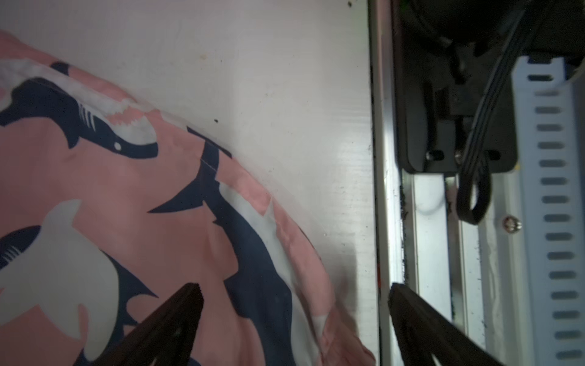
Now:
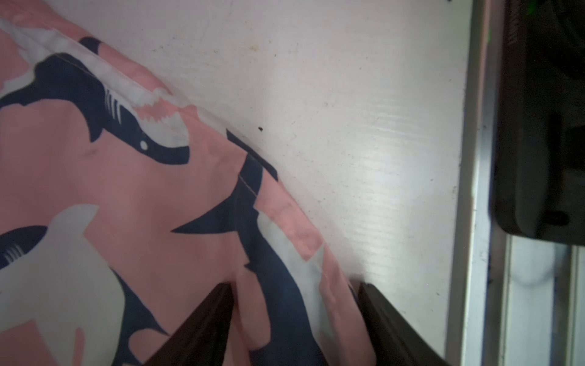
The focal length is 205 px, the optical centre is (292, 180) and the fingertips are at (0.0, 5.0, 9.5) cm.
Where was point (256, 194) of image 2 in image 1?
[216, 170]
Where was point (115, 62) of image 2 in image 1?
[85, 81]
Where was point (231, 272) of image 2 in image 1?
[204, 236]
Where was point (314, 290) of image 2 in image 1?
[272, 236]
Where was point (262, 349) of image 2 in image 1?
[232, 277]
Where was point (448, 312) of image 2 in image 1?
[376, 239]
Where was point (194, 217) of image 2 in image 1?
[168, 198]
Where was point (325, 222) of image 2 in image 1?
[276, 187]
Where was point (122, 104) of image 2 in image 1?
[95, 114]
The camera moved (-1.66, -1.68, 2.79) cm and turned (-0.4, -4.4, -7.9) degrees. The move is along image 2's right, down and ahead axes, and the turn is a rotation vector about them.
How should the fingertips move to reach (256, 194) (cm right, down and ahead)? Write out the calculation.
Same point in image 1: (216, 170)
Lens distortion: small
With the camera's turn undone = (216, 170) rotated by (0.4, 4.4, 7.9) degrees = (235, 160)
Shift in y = 160 - 194 = -34 px
Pixels from centre = 160 - 180 = -20 px
Depth = (focal length * move down - pixels from centre * move ahead) / shift = (205 * (-1.68) - (-20) * 2.79) / (-34) = (-344.4 - (-55.8)) / (-34) = -288.6 / (-34) = 8.5 cm
Right of the camera = (x - centre x) * depth / focal length = (256 - 292) * 8.5 / 205 = -1.5 cm
Down from the camera = (y - centre y) * depth / focal length = (194 - 180) * 8.5 / 205 = 0.6 cm
From the fingertips = (right, down, depth) - fingertips = (-1.5, 0.6, 8.5) - (0.0, 5.0, 9.5) = (-1.5, -4.4, -1.0) cm
Between the fingers? no
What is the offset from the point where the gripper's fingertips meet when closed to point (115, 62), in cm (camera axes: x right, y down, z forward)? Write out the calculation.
Same point in image 1: (85, 81)
Lens distortion: small, but non-square pixels can throw off triangulation
Depth ~ 10.1 cm
Right of the camera ~ -8.8 cm
Down from the camera ~ -5.4 cm
From the fingertips = (right, down, depth) - fingertips = (-8.8, -5.4, 10.1) - (0.0, 5.0, 9.5) = (-8.8, -10.4, 0.6) cm
Between the fingers? no
